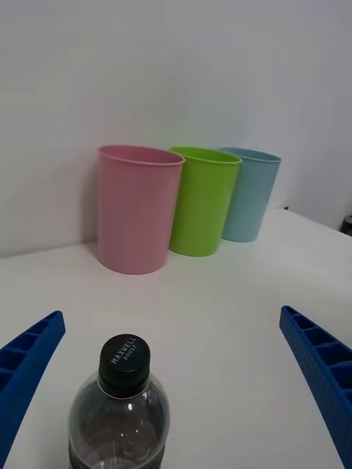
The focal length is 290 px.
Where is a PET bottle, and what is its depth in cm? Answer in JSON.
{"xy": [119, 410], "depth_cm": 17.2}
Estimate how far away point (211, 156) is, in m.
0.71
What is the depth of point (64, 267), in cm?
56.1
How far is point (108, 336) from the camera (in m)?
0.41
